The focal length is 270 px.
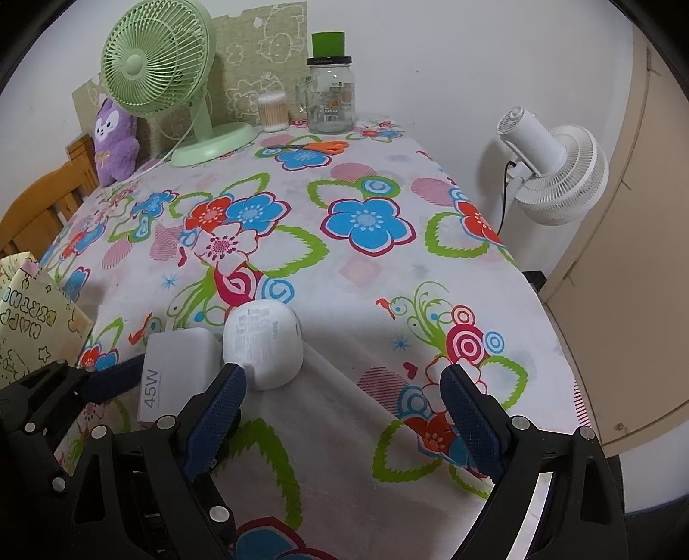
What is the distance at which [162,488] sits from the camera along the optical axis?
0.138 feet

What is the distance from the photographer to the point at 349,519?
0.094 meters

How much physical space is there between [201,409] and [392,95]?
2.032ft

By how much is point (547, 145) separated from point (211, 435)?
66.2 centimetres

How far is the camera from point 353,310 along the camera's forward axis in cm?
17.0

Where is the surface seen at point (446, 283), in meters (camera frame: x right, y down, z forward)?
(0.075, -0.008, 0.182)

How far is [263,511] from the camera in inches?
3.76

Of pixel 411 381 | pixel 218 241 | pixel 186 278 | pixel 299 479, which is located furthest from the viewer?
pixel 218 241

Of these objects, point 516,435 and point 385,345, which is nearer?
point 516,435

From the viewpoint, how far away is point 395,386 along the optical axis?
0.452 ft

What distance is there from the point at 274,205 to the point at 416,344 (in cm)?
18.9

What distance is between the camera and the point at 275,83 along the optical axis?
1.313ft

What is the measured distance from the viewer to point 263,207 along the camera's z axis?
247 mm

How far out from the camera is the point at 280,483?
10.6 cm

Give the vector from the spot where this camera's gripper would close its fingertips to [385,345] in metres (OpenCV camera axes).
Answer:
(0.024, -0.007, 0.025)

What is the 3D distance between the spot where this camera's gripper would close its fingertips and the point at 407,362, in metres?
0.041

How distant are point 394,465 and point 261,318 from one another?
0.346ft

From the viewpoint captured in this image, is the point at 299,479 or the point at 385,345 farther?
the point at 385,345

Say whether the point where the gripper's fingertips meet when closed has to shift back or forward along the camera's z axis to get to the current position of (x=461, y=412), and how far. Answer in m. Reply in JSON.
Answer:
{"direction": "back", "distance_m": 0.041}

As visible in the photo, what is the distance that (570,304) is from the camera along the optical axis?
2.823 feet

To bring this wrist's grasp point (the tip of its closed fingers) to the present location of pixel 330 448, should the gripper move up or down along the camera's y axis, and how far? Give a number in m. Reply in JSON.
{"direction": "down", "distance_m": 0.041}

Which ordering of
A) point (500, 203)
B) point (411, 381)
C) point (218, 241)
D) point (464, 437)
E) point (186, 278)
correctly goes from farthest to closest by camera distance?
point (500, 203) > point (218, 241) > point (186, 278) > point (411, 381) > point (464, 437)

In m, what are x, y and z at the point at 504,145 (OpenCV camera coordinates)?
(0.442, -0.407, 0.540)

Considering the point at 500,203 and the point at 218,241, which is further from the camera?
the point at 500,203

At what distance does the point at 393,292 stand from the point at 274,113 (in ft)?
1.389

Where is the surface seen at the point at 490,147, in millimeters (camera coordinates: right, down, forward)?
(395, -393, 547)

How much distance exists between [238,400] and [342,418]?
0.055 m
